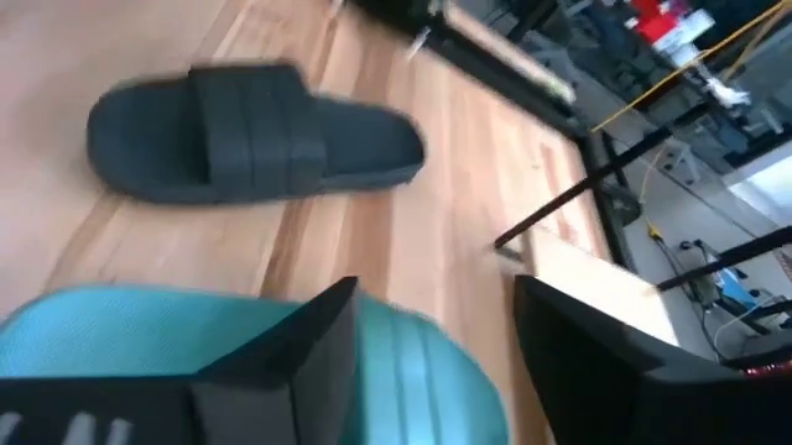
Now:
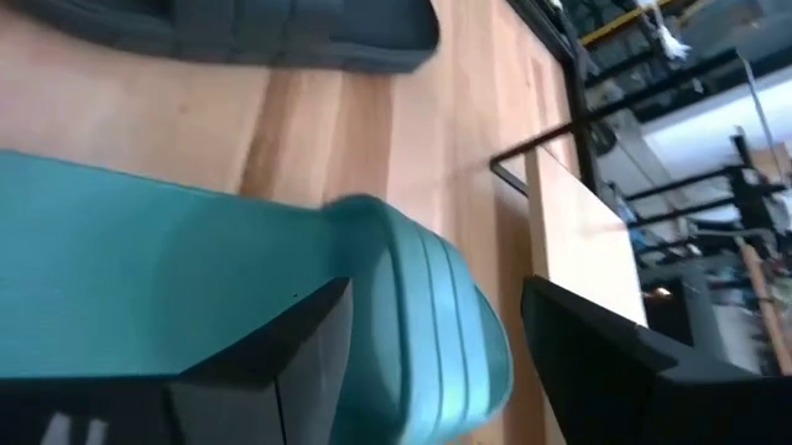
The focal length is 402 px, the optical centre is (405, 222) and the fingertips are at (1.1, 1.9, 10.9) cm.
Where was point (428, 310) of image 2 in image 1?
[392, 375]
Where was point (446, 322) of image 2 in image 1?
[414, 386]
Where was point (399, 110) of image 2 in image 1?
[399, 213]
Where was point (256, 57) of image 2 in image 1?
[273, 196]
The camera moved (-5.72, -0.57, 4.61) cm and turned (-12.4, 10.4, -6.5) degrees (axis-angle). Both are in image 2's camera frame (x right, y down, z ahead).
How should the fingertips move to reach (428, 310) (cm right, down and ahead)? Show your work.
In image 1: (392, 375)
Lens distortion: small
Corrected for the turn = (392, 375) rotated by (12.4, -10.4, 6.5) degrees = (308, 278)
Disparity in x = 308 − 428 = -120 px
Pixels from centre = 308 − 405 = -97 px
Depth = (focal length × move right − pixels from centre × move ahead) / disparity = (402 × (-5.72) − (-97) × 4.61) / (-120) = (-2299.44 − (-447.17)) / (-120) = -1852.27 / (-120) = 15.4 cm
Right of the camera = (x − centre x) × depth / focal length = (428 − 405) × 15.4 / 402 = 0.9 cm
Down from the camera = (y − centre y) × depth / focal length = (310 − 222) × 15.4 / 402 = 3.4 cm
From the fingertips = (right, down, depth) − fingertips = (0.9, 3.4, 15.4) − (1.1, 1.9, 10.9) = (-0.2, 1.5, 4.5) cm
Between the fingers? no
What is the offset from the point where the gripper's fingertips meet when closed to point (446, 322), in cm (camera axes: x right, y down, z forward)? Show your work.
In image 1: (414, 386)
Lens distortion: small
Corrected for the turn = (414, 386) rotated by (12.4, -10.4, 6.5) degrees = (329, 289)
Disparity in x = 329 − 446 = -117 px
Pixels from centre = 329 − 405 = -76 px
Depth = (focal length × move right − pixels from centre × move ahead) / disparity = (402 × (-5.72) − (-76) × 4.61) / (-117) = (-2299.44 − (-350.36)) / (-117) = -1949.08 / (-117) = 16.7 cm
Right of the camera = (x − centre x) × depth / focal length = (446 − 405) × 16.7 / 402 = 1.7 cm
Down from the camera = (y − centre y) × depth / focal length = (322 − 222) × 16.7 / 402 = 4.2 cm
From the fingertips = (right, down, depth) − fingertips = (1.7, 4.2, 16.7) − (1.1, 1.9, 10.9) = (0.6, 2.3, 5.8) cm
Between the fingers? no
